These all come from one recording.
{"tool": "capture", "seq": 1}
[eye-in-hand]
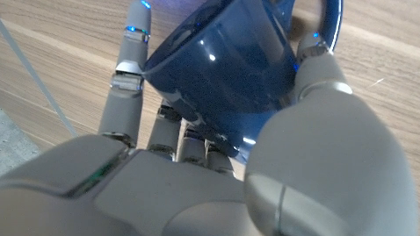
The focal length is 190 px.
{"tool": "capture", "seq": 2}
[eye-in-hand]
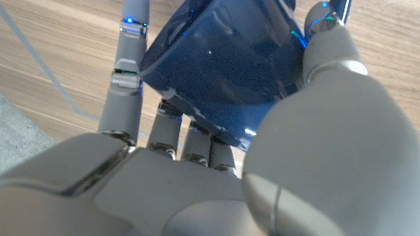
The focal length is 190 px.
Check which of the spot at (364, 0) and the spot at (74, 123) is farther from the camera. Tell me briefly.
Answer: That's the spot at (74, 123).
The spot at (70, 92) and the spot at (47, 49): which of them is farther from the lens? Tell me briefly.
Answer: The farther one is the spot at (70, 92).
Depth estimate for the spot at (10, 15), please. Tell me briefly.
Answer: Looks like 12.2 inches.
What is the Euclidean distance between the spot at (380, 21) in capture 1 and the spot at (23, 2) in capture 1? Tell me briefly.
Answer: roughly 11.7 inches
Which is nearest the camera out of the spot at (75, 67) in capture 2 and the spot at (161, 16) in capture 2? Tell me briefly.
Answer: The spot at (161, 16) in capture 2, it seems.
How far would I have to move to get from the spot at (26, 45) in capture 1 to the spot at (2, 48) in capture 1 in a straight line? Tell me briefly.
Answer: It's about 1.8 inches.
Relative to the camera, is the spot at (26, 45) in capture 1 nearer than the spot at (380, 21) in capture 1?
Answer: no
